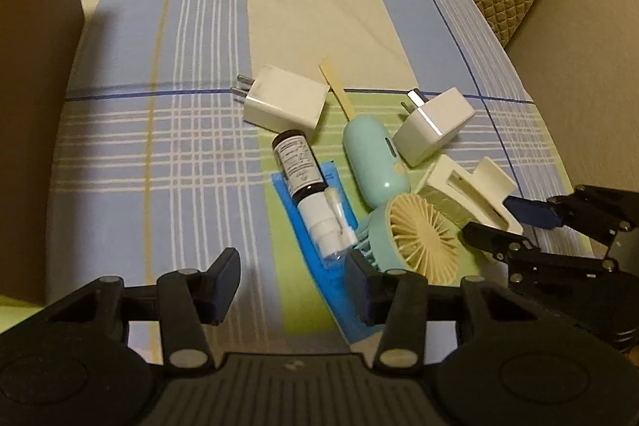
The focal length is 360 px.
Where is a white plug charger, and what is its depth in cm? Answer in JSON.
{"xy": [283, 100], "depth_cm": 23.8}
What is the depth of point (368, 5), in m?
0.343
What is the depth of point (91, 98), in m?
0.236
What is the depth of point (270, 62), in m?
0.282
